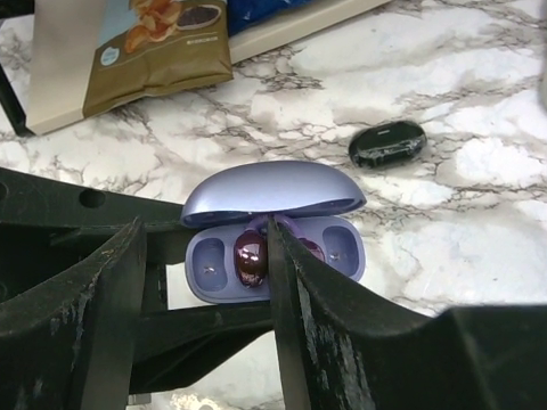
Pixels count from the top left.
Depth-wise, along the approach, the lavender charging case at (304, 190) lies in front of the fingers by 6 mm.
From the hand's current position, the lavender charging case is to the right.
